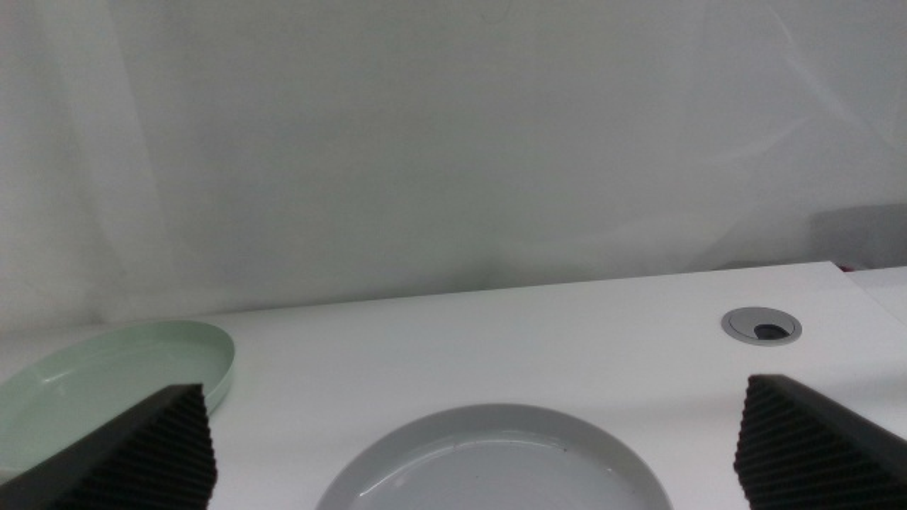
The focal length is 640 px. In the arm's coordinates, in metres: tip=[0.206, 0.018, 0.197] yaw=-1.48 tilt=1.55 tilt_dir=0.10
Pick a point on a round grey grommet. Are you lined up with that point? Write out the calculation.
Round grey grommet: at (760, 326)
Going straight down, the gripper lands: below the picture
Offset right in the picture: about 0.214 m
Offset up in the picture: about 0.351 m
Picture right, in the arm's axes = (cos(yaw), sin(yaw)) = (cos(-1.48), sin(-1.48)) = (0.091, -0.996)
Picture up, in the arm's axes = (-sin(yaw), cos(yaw)) = (0.996, 0.091)
Move = offset right * picture right + offset up * picture up = 0.214 * (0.091, -0.996) + 0.351 * (0.996, 0.091) = (0.369, -0.181) m
New position = tip + move = (0.206, 0.018) + (0.369, -0.181) = (0.575, -0.163) m
Length of the move = sqrt(0.369^2 + (-0.181)^2) = 0.411 m
Lined up (within 0.02 m)? 0.411 >= 0.02, so no
